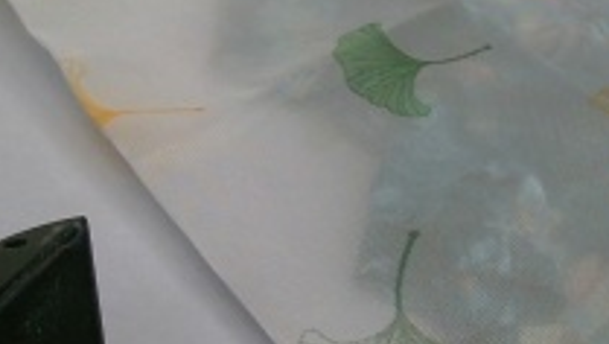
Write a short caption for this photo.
A pale, translucent sheet-like item printed with green and yellow ginkgo leaves lies on a light surface.
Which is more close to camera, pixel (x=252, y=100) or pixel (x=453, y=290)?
pixel (x=453, y=290)
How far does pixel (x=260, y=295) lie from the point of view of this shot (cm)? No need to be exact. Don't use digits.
nineteen centimetres
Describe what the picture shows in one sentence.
A close-up shows a whitish, partly see-through material with fan-shaped leaf prints on a pale surface, with a dark piece at the lower left corner.
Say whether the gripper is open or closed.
Can't tell from this view
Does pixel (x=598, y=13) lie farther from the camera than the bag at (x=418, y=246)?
yes
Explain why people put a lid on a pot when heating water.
A lid traps heat and steam, so the water boils sooner and uses less energy.
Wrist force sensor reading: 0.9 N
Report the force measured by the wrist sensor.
0.9 N
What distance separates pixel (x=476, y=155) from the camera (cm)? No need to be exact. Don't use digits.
twenty-two centimetres
